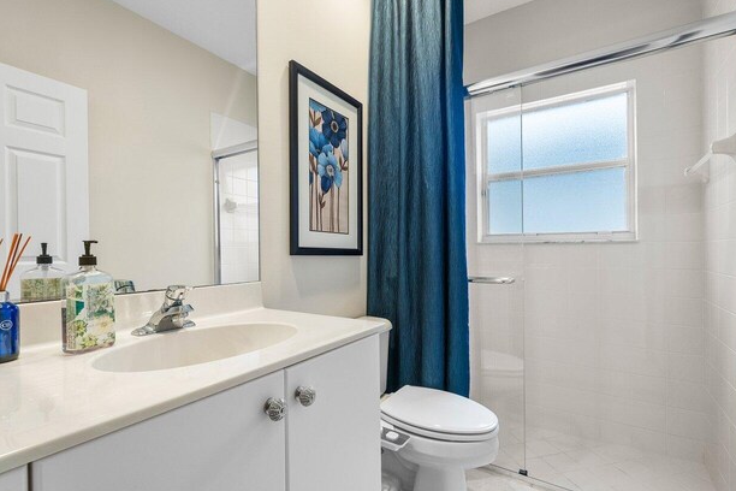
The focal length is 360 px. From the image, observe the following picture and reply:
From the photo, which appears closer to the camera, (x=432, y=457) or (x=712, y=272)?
(x=432, y=457)

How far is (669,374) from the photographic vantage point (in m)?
1.77

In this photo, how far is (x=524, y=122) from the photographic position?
2.09 meters

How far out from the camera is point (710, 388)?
5.40 feet

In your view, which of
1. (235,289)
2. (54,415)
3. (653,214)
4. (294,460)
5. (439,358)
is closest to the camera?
(54,415)

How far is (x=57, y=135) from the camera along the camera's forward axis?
2.47 feet

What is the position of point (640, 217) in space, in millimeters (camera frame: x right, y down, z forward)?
(1357, -140, 1834)

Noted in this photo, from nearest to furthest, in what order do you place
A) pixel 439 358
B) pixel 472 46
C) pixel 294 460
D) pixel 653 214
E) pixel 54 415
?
1. pixel 54 415
2. pixel 294 460
3. pixel 439 358
4. pixel 653 214
5. pixel 472 46

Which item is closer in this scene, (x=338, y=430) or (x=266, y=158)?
(x=338, y=430)

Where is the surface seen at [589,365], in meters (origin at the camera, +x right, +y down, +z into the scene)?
(1.18, 0.64, 1.94)

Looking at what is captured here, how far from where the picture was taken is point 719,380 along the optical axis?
5.14 ft

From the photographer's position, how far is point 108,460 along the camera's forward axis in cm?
41

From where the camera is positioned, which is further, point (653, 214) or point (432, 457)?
point (653, 214)

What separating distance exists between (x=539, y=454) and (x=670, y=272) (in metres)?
1.09

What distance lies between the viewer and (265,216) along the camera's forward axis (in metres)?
1.21

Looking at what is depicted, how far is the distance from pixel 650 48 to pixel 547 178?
2.40 ft

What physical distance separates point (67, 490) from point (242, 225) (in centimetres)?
83

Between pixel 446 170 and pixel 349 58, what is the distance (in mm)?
673

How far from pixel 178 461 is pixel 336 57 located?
1.53 m

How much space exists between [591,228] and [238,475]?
2.02m

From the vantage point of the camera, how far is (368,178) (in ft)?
5.61

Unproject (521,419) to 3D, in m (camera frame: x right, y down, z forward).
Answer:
(0.75, 0.85, 1.79)

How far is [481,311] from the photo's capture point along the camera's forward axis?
1.92 metres
